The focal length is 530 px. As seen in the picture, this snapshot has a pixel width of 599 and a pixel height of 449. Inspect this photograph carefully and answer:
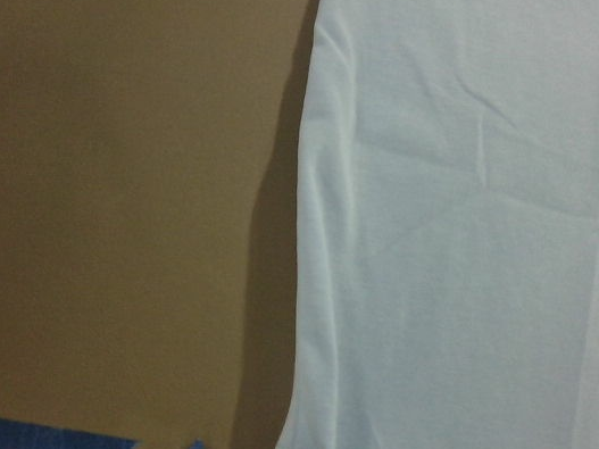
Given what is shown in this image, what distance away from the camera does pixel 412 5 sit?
0.225 m

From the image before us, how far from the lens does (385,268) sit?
0.200 metres

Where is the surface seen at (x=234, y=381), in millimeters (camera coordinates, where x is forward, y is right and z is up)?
(179, -22, -53)

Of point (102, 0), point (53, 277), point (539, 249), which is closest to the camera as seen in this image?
point (53, 277)

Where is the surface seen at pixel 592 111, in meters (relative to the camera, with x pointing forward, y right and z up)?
(0.238, 0.131, 0.050)

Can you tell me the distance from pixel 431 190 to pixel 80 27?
14.4 cm

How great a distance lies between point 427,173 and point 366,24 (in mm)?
66

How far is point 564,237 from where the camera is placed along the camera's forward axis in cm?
22.3

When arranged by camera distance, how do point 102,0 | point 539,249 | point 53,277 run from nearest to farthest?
point 53,277 < point 102,0 < point 539,249

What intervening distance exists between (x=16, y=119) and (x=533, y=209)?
0.655ft

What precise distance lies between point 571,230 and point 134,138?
7.08 inches

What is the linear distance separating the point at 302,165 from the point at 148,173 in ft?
0.185

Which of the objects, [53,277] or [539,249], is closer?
[53,277]

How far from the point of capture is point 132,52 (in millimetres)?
190

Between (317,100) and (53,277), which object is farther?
(317,100)

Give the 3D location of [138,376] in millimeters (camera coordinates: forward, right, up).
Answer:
(171, -53, -50)

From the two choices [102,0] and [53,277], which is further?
[102,0]

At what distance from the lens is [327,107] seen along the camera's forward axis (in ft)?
0.675

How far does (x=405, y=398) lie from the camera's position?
193mm

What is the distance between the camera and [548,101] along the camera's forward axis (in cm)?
23.4

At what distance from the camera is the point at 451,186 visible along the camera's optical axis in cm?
21.4

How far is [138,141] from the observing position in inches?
7.29

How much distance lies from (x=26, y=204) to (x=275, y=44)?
10.7cm
